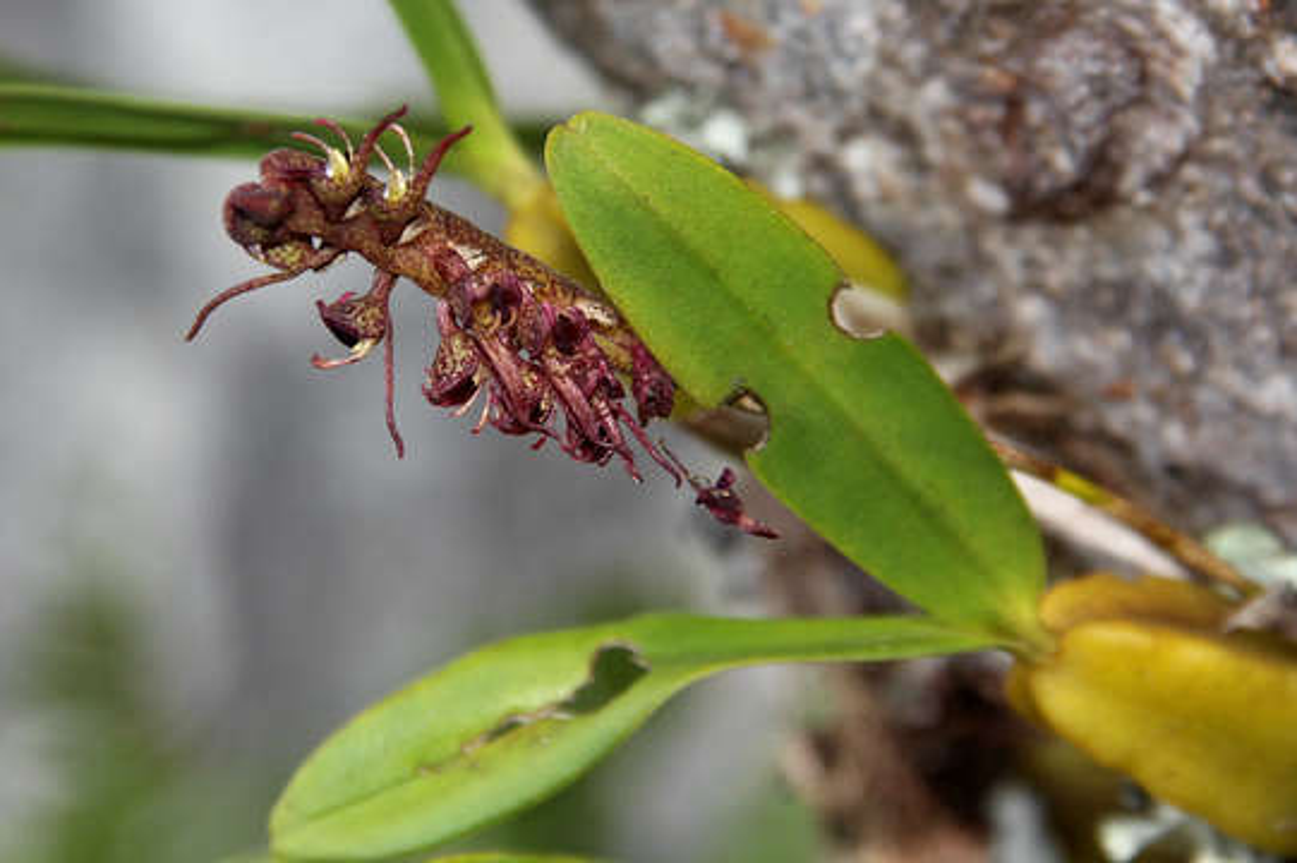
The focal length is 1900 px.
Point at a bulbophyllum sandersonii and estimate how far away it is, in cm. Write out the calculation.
Location: (475, 315)
Edges: (264, 176), (773, 530)
Size in pixels = √((773 − 264)² + (530 − 176)²) = 620 px
True size ≈ 4.4 cm
Depth = focal length × true size / size in pixels = 1900 × 4.4 / 620 = 13.5 cm
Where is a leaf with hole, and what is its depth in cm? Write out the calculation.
Location: (801, 372)
Edges: (566, 128), (1036, 631)
Size in pixels = √((1036 − 566)² + (631 − 128)²) = 688 px
True size ≈ 5.1 cm
Depth = focal length × true size / size in pixels = 1900 × 5.1 / 688 = 14.1 cm
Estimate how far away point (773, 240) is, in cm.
13.7
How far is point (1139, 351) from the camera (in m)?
0.166
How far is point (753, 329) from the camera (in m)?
0.139
